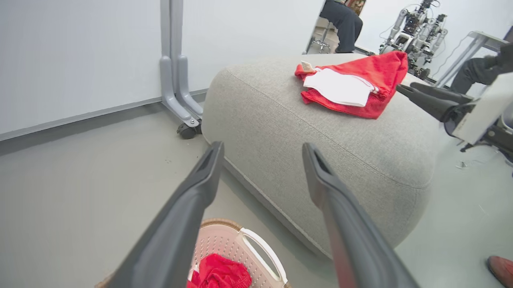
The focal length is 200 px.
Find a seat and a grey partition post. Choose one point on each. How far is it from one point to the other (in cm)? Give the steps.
Seat: at (320, 139), depth: about 36.9 cm
Grey partition post: at (176, 80), depth: about 76.5 cm
Offset across the image: about 48.9 cm
Depth offset = 76.5 - 36.9 = 39.6 cm
Straight-line distance = sqrt(offset across the image^2 + depth offset^2) = sqrt(48.9^2 + 39.6^2) = 62.9 cm
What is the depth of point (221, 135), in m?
0.526
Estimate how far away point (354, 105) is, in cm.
37.1
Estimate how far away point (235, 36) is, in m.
0.869
